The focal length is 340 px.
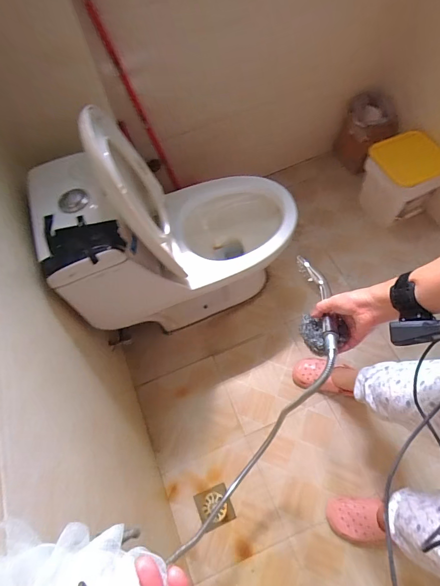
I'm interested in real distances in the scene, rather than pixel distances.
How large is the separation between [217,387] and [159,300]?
1.404 feet

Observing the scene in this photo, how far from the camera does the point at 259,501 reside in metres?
1.02

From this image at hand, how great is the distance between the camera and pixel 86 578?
1.039 ft

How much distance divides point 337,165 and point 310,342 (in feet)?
4.08

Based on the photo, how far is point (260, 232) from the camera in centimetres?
117.4

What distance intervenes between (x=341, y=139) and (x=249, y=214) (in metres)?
0.77

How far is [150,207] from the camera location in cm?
97.0

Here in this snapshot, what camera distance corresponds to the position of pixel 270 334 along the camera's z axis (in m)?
1.26

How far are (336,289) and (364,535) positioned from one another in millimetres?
836

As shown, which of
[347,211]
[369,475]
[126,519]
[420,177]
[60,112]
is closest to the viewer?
[126,519]

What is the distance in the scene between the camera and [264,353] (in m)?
1.23

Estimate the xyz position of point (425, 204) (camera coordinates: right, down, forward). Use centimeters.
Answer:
(77.0, -33.3, 127.5)

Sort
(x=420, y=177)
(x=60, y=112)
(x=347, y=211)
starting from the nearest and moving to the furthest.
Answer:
(x=60, y=112) < (x=420, y=177) < (x=347, y=211)

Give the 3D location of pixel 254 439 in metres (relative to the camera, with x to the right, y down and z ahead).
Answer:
(0.112, 0.475, 1.100)

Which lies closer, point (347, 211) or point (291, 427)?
point (291, 427)

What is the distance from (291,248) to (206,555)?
107.6cm

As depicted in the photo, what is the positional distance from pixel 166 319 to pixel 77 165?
0.61 meters

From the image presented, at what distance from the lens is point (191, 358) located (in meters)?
1.22

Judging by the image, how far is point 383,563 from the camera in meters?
0.92

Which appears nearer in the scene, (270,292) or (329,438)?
(329,438)

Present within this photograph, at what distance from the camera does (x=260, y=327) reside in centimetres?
126.7

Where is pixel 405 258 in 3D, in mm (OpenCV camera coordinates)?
(740, -137, 1357)

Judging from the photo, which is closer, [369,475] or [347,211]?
[369,475]
